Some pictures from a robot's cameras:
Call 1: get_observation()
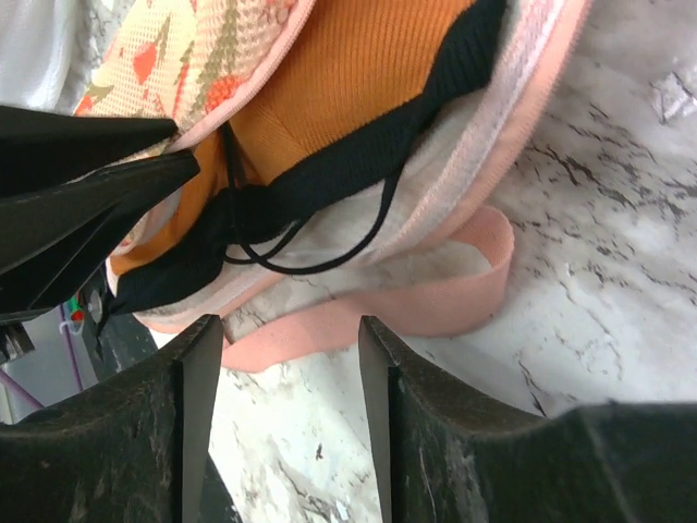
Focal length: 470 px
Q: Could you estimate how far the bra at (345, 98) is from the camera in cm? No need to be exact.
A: 14 centimeters
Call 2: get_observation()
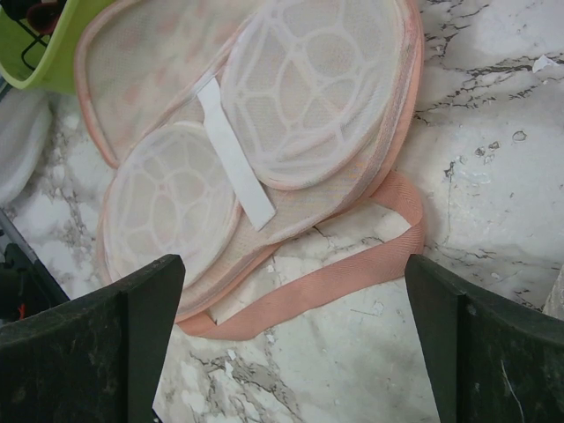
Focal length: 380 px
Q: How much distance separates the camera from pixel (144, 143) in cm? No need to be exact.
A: 34 centimeters
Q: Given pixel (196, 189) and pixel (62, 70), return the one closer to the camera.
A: pixel (196, 189)
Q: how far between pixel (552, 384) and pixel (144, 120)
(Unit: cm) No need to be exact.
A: 42 centimeters
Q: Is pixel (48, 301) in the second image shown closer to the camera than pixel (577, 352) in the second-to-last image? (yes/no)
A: no
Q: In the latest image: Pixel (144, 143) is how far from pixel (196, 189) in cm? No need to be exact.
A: 7 centimeters
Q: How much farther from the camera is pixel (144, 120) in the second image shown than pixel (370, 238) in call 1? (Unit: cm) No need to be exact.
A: 27 centimeters
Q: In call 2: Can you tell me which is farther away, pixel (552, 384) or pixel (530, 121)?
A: pixel (530, 121)
